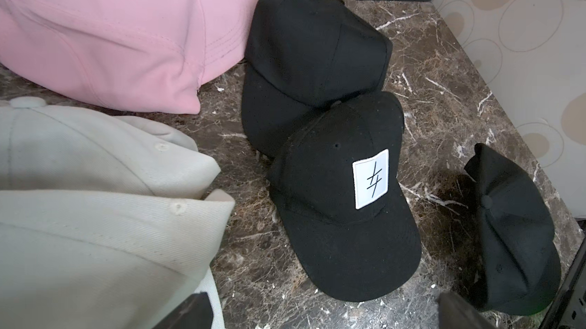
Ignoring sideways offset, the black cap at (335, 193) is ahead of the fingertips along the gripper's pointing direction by thirteen centimetres.
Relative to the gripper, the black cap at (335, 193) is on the right.
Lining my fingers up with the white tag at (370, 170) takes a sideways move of five centimetres right.
